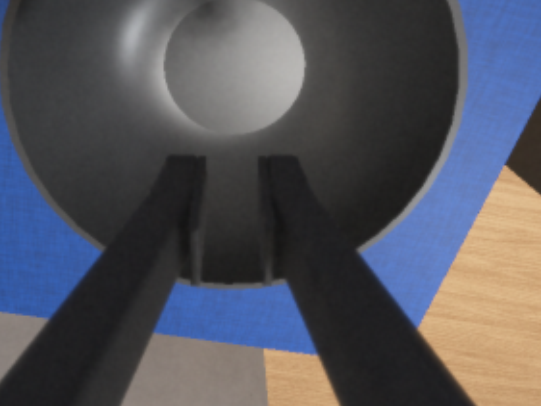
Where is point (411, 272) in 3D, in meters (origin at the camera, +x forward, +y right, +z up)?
(0.285, 0.083, -0.040)

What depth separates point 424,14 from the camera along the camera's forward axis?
6.25 inches

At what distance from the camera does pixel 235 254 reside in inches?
8.29

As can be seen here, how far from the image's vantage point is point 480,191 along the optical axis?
257mm

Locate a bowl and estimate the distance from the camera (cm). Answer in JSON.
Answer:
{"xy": [233, 47], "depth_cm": 19.8}

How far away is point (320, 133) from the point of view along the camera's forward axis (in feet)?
0.71

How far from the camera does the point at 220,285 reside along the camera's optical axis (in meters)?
0.20

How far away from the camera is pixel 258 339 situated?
30.6cm

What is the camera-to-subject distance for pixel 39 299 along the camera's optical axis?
0.27 meters

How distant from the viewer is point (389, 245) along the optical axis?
10.72 inches
